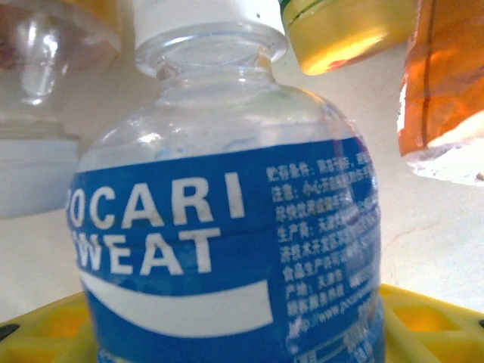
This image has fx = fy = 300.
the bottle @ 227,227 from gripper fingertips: 5.2 centimetres.
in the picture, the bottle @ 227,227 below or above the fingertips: Above.
